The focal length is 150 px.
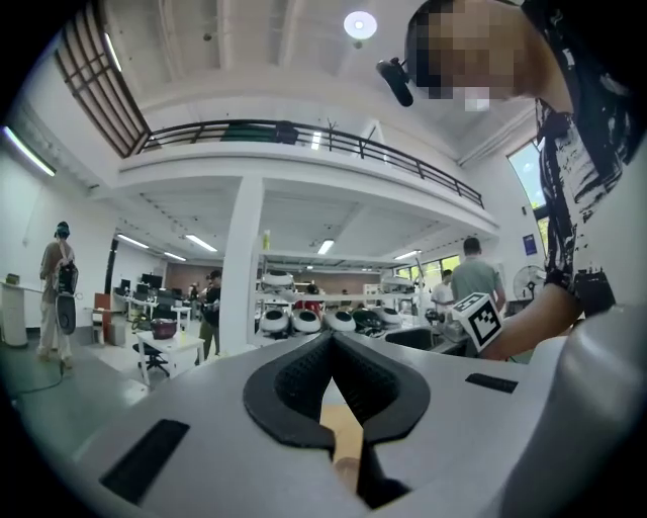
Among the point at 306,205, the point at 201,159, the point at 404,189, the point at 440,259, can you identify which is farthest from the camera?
the point at 440,259

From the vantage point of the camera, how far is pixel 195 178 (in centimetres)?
132.7

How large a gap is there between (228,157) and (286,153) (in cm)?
69.4

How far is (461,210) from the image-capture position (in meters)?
2.286

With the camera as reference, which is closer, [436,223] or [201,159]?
[201,159]

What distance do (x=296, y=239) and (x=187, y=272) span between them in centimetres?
560.9

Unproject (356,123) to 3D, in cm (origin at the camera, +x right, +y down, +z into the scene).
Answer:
(87.2, -396.4, 362.8)

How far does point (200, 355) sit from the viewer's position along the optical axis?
1.491 meters

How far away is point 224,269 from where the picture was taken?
1.231 metres

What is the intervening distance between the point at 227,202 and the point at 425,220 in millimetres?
3846

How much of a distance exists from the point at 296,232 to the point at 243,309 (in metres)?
2.522

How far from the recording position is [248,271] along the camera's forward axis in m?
1.327

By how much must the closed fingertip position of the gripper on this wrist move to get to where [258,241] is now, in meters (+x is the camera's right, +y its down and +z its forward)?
(-0.694, -0.219, 1.341)

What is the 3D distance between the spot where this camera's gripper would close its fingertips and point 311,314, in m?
1.606

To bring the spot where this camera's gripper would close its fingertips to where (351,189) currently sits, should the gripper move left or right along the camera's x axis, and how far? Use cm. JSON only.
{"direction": "right", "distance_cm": 28.4}

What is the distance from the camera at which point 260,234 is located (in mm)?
3632

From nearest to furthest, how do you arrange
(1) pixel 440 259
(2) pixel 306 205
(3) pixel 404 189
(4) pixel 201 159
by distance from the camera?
(4) pixel 201 159 → (3) pixel 404 189 → (2) pixel 306 205 → (1) pixel 440 259

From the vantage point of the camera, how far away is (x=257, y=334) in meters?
1.365

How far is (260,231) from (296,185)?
224.6cm

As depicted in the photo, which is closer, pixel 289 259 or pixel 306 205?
pixel 289 259

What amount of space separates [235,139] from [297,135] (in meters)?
0.960

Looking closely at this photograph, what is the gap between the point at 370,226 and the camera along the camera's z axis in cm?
325.3

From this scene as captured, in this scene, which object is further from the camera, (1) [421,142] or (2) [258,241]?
(1) [421,142]

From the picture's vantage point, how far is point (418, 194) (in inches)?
78.78

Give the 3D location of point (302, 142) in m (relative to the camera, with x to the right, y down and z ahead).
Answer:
(-0.367, -1.768, 1.995)

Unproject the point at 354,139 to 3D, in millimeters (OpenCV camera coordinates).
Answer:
(471, -2038, 2217)

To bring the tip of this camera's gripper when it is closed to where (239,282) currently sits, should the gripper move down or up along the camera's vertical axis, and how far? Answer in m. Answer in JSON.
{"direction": "down", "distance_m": 0.173}
